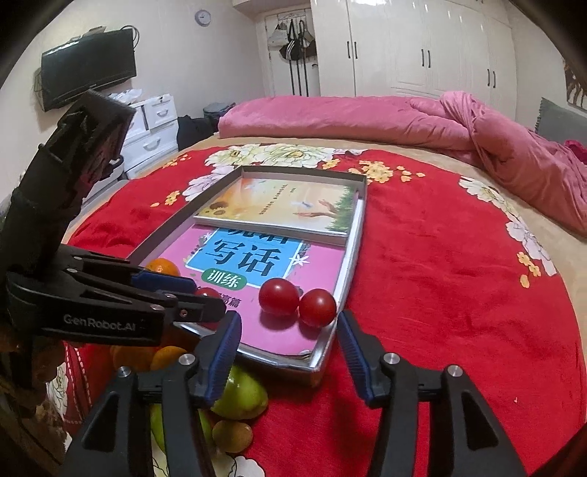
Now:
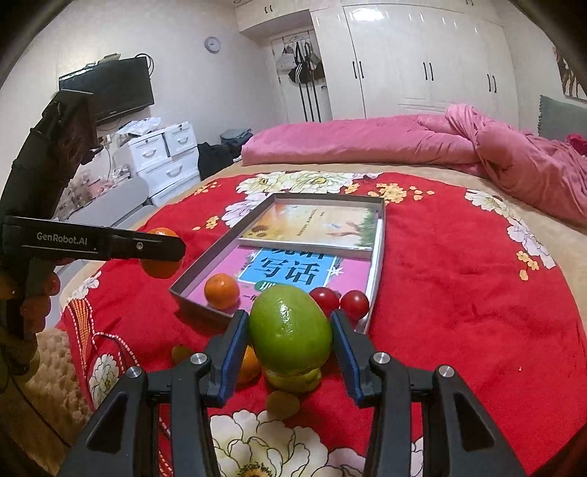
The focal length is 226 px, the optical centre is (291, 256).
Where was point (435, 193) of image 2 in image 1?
[425, 176]
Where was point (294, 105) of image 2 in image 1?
[282, 81]
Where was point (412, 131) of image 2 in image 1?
[404, 112]
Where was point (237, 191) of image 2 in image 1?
[206, 164]
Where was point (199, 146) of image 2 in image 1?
[179, 119]
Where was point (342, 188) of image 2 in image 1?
[320, 163]
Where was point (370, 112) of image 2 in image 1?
[360, 91]
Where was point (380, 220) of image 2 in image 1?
[360, 201]
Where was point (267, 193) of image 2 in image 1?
[236, 166]
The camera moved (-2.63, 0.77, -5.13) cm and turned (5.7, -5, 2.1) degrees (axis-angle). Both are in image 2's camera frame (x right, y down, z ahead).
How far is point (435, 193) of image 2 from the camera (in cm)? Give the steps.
Match in image 1: (425, 176)
Lens distortion: too large to triangulate
Depth ≈ 38.0 cm
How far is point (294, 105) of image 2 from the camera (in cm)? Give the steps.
Match in image 1: (282, 81)
Lens distortion: too large to triangulate
Depth ≈ 289.5 cm
